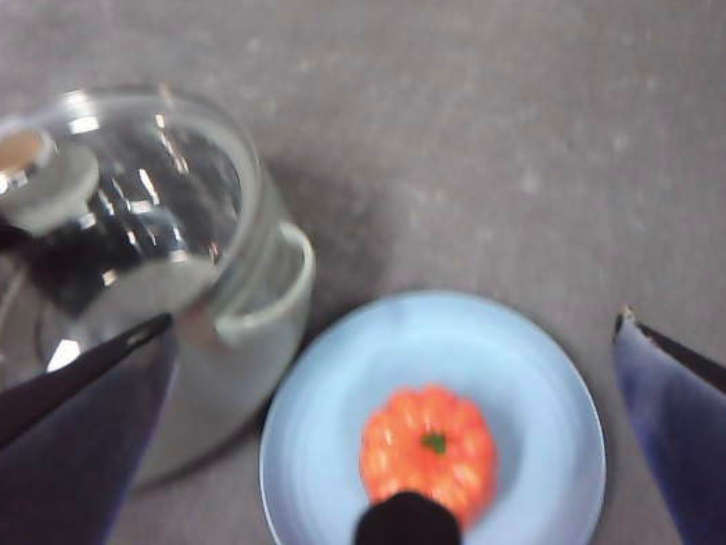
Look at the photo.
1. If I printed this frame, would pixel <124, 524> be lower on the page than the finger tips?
yes
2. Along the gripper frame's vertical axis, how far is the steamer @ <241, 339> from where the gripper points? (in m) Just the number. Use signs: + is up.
-0.112
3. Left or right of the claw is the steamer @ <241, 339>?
left
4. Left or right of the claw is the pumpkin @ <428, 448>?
right
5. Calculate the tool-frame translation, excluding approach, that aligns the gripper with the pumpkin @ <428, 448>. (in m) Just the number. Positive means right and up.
0.017, -0.165
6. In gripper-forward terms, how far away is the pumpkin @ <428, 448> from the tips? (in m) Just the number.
0.148
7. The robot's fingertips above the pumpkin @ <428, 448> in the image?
yes
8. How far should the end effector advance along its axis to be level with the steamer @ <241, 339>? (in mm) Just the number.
171
